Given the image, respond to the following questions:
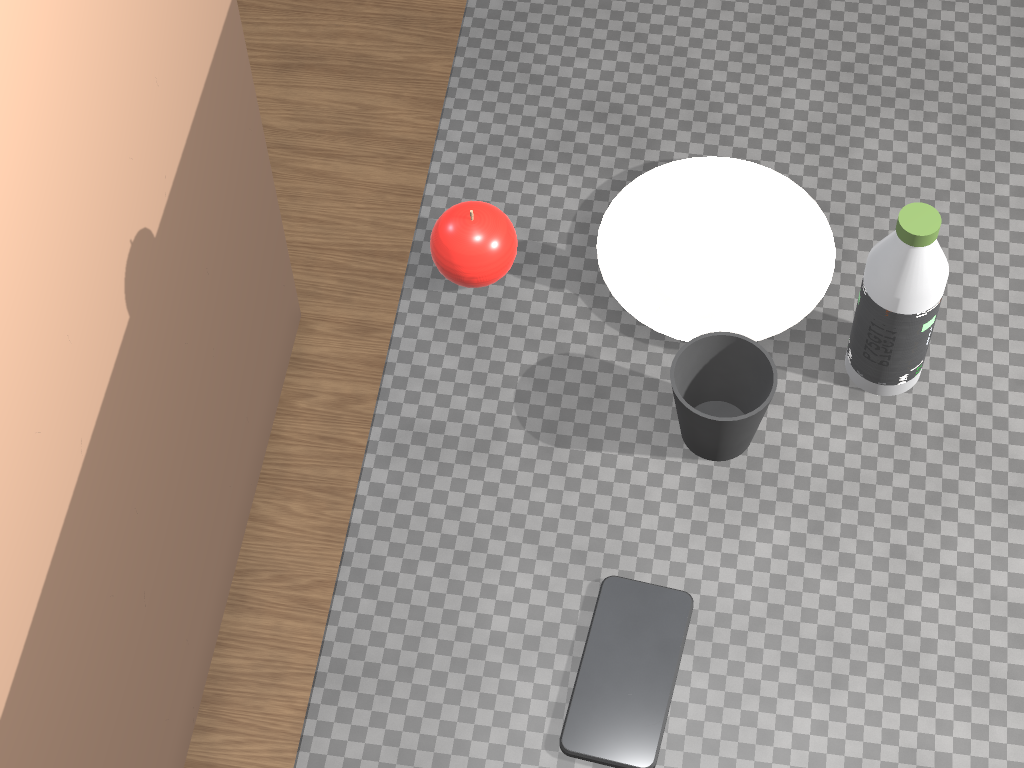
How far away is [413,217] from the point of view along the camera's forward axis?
2497mm

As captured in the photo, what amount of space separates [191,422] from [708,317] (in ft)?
2.246

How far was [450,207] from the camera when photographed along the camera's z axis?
149.2 centimetres

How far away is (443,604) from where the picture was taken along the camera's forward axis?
4.447 feet

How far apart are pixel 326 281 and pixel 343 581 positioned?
1116 mm

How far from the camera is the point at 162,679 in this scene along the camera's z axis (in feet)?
6.390

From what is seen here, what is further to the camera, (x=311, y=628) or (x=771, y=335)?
(x=311, y=628)

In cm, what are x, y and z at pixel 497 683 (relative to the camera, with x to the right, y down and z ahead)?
(-1.0, 21.2, 132.0)

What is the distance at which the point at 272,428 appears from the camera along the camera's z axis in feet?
7.604

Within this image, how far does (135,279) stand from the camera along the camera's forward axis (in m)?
1.707

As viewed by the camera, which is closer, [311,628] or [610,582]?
[610,582]

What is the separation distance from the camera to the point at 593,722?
129.3cm

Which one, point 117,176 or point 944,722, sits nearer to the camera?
point 944,722

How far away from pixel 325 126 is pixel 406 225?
0.699 feet

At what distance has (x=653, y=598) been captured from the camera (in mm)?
1345

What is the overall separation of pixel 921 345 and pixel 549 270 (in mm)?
309

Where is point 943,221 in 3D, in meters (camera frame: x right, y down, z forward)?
(0.356, -0.134, 1.538)
